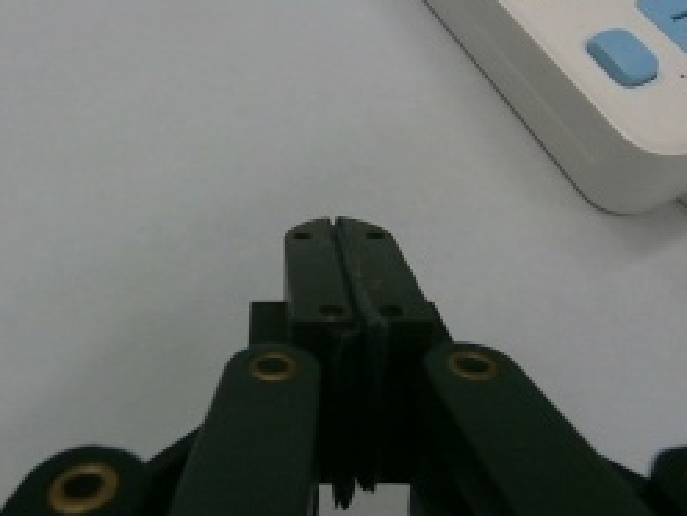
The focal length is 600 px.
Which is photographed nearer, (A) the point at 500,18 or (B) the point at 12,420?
(B) the point at 12,420

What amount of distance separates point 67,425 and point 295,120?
111 mm

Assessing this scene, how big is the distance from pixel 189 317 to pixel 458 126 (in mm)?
101

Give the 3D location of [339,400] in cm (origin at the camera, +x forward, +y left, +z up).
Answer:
(8.2, 0.1, -1.9)

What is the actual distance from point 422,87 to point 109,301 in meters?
0.119

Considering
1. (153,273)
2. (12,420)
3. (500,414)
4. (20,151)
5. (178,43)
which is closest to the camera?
(500,414)

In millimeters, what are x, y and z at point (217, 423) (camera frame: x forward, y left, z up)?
(63, 13, -17)

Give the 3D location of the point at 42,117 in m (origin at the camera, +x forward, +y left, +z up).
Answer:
(0.192, 0.102, 0.047)

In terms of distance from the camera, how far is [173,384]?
0.148 meters

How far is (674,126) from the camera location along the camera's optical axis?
0.153 metres

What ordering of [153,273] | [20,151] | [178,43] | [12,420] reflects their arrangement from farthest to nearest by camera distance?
[178,43]
[20,151]
[153,273]
[12,420]

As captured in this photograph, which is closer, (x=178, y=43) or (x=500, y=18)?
(x=500, y=18)

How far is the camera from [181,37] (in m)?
0.210

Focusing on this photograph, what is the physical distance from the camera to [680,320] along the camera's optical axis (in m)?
0.158

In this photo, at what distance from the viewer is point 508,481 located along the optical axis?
2.22 inches

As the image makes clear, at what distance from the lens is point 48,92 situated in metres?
0.197

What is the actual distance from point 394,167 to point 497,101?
43 millimetres

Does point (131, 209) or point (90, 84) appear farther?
point (90, 84)

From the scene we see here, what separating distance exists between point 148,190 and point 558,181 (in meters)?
0.121

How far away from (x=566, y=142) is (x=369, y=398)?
12.0 centimetres

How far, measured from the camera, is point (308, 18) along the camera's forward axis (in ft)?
0.706

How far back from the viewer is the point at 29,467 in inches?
5.40

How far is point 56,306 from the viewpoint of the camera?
15.8 centimetres
